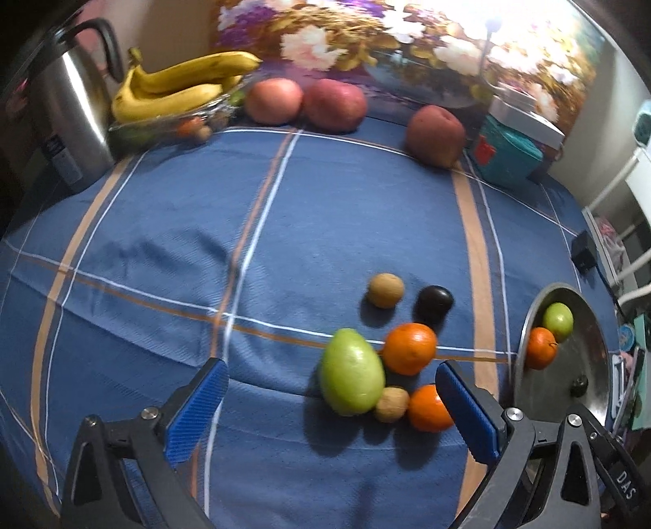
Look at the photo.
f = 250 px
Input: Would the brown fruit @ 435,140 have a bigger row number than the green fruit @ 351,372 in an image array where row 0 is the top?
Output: no
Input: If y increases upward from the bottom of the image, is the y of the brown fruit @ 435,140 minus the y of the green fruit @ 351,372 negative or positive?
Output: positive
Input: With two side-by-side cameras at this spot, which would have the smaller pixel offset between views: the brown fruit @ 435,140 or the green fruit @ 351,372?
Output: the brown fruit
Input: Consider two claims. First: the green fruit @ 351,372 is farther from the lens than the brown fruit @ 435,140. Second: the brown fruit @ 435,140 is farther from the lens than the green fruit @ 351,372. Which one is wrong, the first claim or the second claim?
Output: the first claim
